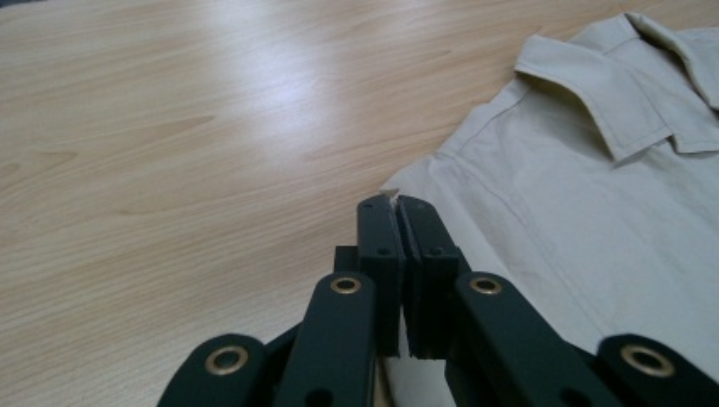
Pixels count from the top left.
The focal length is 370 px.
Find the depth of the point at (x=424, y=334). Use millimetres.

80 mm

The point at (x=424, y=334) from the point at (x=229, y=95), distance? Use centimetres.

19.7 cm

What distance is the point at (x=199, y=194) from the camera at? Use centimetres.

17.8 cm

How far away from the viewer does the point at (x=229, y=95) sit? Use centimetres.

22.6 cm

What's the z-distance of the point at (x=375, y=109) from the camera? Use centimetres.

22.5 cm

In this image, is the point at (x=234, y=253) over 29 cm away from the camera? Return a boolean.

false

